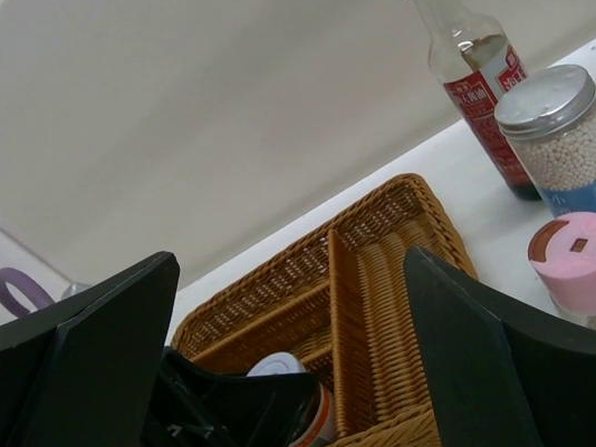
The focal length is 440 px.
> How far is the bottle at column 474, row 61 from my fingertips?
0.280 m
> For alignment with the white-lidded jar at column 316, row 431, is a rightward move of the end effector required?
yes
> How far is the silver cap in front of your fingers, counting only the direction they point?
0.137 m
> Camera distance of the white-lidded jar at column 316, row 431?
0.311 m
